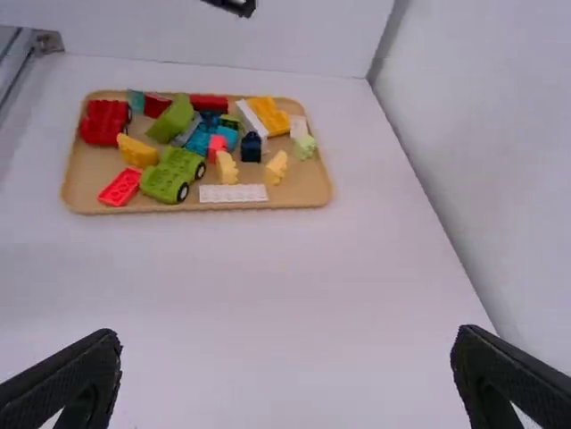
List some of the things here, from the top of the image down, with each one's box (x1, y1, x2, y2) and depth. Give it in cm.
blue toy brick: [128, 89, 145, 114], 57.7 cm
wooden tray: [61, 90, 332, 214], 49.2 cm
light green toy brick: [146, 94, 194, 144], 51.4 cm
red toy brick: [190, 94, 228, 114], 58.8 cm
red toy brick: [144, 94, 172, 119], 57.4 cm
yellow toy brick: [247, 97, 291, 137], 60.8 cm
white toy brick: [236, 99, 269, 153], 56.6 cm
red toy car: [79, 100, 132, 147], 52.3 cm
white toy brick: [289, 114, 309, 139], 61.8 cm
blue toy brick: [215, 126, 239, 152], 55.5 cm
blue toy brick: [185, 127, 211, 156], 53.0 cm
yellow toy brick: [117, 133, 159, 169], 48.9 cm
light green toy brick: [294, 135, 316, 161], 57.0 cm
red toy brick: [207, 135, 228, 164], 53.0 cm
green toy car: [139, 147, 206, 204], 47.4 cm
yellow toy brick: [264, 150, 287, 185], 52.1 cm
yellow toy brick: [216, 151, 239, 185], 49.9 cm
red toy brick: [98, 168, 142, 206], 46.3 cm
white toy brick: [199, 184, 269, 203], 50.6 cm

